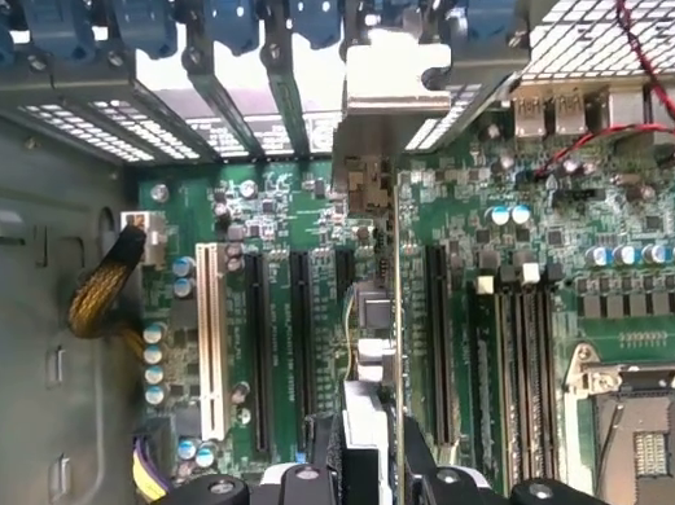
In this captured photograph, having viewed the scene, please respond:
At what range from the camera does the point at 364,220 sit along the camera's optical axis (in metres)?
0.24

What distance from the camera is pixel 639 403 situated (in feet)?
0.78

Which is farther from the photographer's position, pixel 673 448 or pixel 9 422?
pixel 673 448

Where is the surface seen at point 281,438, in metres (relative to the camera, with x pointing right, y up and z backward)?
(-0.026, -0.086, -0.237)

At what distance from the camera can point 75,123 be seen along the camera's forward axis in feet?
0.53

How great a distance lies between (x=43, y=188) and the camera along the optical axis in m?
0.17

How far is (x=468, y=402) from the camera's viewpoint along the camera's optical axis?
0.779 feet

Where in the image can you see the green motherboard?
(483, 275)

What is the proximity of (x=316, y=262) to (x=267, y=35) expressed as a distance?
12.6 cm

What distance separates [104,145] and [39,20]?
82mm

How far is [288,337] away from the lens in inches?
9.38

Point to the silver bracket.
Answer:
(389,95)

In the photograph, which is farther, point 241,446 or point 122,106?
point 241,446

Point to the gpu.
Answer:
(376, 306)

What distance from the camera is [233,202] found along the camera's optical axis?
239 millimetres

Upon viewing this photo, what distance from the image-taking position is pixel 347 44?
129 millimetres

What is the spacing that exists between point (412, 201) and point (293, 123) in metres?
0.08

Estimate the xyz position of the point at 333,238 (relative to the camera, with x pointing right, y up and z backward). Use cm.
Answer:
(-0.2, 0.6, -23.9)

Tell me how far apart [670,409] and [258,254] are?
0.660 feet

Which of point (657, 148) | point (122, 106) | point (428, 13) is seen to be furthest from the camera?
point (657, 148)
